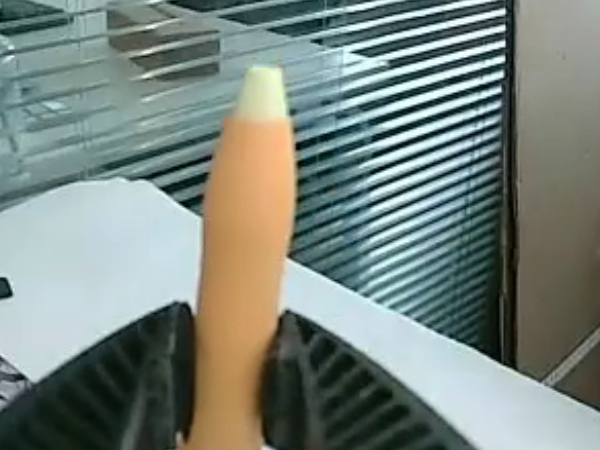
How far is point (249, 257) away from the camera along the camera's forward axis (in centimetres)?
13.0

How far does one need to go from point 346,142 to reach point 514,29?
0.255 meters

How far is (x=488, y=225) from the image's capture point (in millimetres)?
1368

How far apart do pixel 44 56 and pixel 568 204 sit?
2.708 ft

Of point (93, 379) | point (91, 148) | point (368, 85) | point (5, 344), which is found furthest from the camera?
point (368, 85)

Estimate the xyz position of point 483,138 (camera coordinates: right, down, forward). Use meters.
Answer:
(0.256, -0.121, 1.296)

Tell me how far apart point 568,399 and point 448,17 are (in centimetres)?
69.9

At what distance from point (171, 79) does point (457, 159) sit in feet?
1.689

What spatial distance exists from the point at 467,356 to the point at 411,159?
61.6 cm

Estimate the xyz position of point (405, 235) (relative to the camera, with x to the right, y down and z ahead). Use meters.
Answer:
(0.140, 0.013, 1.234)

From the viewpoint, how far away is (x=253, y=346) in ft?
0.444

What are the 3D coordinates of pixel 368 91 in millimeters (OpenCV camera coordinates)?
(82, -159, 1095)

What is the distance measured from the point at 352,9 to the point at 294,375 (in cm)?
94.2

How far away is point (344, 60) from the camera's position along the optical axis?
3.432 feet

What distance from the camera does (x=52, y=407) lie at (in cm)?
11.1

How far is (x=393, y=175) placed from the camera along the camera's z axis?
117.7cm

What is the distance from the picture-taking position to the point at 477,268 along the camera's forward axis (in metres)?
1.386

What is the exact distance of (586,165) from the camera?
1.350 meters

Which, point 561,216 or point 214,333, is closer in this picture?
point 214,333

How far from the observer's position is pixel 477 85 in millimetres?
1249

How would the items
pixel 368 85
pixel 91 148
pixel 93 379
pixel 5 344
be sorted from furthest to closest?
pixel 368 85, pixel 91 148, pixel 5 344, pixel 93 379

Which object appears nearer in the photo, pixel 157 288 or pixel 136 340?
pixel 136 340
